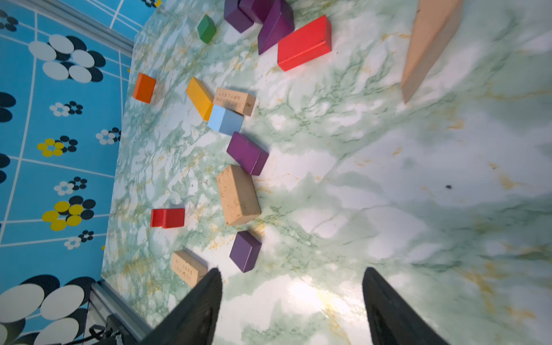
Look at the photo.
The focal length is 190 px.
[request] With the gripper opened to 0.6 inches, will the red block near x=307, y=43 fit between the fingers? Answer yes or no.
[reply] no
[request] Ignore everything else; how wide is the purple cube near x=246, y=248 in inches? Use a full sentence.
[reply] Edge to edge, the purple cube near x=246, y=248 spans 1.2 inches.
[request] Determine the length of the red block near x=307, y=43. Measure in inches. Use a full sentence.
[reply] The estimated length of the red block near x=307, y=43 is 2.4 inches.
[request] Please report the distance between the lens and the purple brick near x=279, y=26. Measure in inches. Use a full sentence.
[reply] The purple brick near x=279, y=26 lies at roughly 8.8 inches from the camera.
